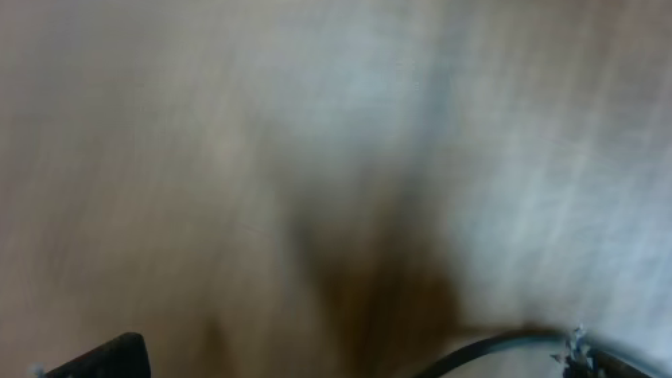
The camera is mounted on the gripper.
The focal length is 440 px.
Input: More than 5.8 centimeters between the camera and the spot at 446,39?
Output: yes
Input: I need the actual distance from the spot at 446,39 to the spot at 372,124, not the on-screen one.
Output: 3.0 centimeters
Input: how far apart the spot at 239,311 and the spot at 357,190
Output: 5.0 centimeters
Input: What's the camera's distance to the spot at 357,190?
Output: 12.4 centimeters
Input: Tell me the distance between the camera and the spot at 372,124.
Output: 12.3 centimeters
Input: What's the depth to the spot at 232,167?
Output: 12.9 centimeters
